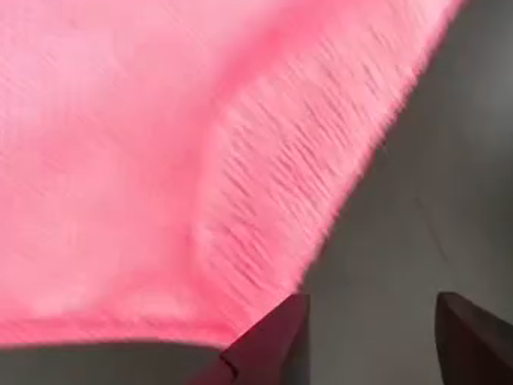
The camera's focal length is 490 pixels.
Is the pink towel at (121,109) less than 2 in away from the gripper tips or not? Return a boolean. False
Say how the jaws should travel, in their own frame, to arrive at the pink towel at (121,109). 2.4 in left, 1.7 in up, 0.8 in forward
